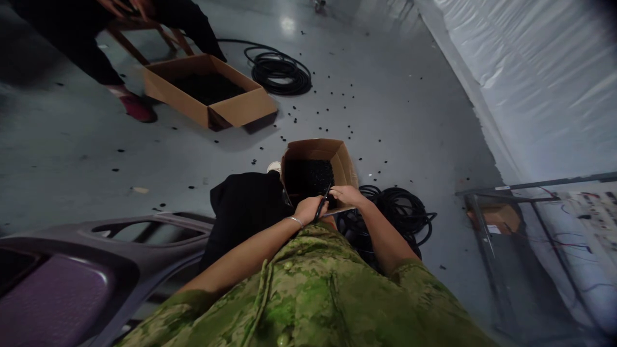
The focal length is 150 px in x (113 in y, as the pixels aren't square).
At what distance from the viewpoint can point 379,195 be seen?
0.91 meters

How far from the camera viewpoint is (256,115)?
1001 mm

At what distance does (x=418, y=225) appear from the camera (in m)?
0.90

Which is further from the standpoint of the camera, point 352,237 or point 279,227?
point 352,237

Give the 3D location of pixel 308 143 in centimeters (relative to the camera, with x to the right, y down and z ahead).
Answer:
(0.8, -17.6, 68.8)

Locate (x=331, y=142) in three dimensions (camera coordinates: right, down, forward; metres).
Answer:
(0.111, -0.190, 0.699)

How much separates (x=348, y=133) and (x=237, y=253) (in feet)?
3.68

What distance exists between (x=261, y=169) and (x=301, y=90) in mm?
908

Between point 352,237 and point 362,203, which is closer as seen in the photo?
point 362,203

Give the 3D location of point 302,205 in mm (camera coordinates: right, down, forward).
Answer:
(-11, 118, 435)

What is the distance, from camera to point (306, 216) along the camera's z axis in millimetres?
385

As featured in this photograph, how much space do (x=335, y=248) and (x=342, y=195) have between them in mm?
172

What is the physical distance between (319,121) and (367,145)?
0.43 metres

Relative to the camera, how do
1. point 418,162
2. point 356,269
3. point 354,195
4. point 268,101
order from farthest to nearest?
point 418,162 > point 268,101 > point 354,195 > point 356,269

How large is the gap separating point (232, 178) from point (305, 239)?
0.832 feet

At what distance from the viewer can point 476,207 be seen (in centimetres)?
94.5

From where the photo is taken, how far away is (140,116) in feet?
3.35

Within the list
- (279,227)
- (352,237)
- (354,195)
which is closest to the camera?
(279,227)

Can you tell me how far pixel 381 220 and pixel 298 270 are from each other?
0.24m

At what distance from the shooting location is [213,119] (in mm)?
932

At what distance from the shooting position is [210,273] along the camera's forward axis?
0.26 m

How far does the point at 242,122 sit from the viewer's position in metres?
0.99
